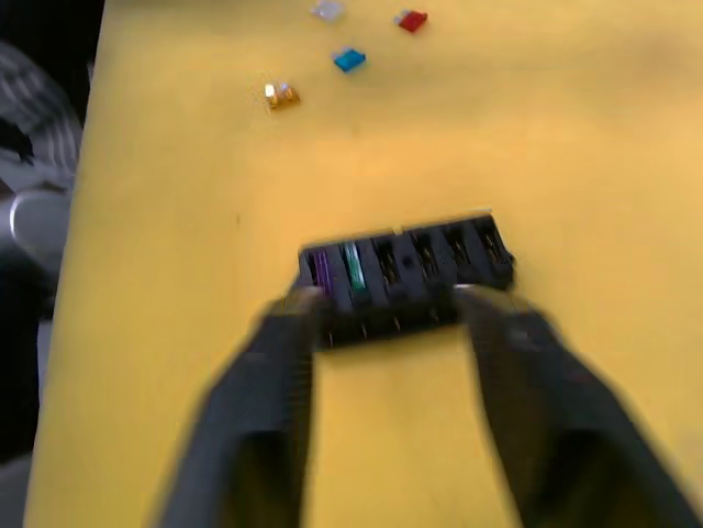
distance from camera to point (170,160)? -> around 24.7cm
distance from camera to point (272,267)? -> around 21.7cm
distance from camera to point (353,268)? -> around 18.4cm
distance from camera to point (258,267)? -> around 21.7cm
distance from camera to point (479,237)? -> around 18.8cm
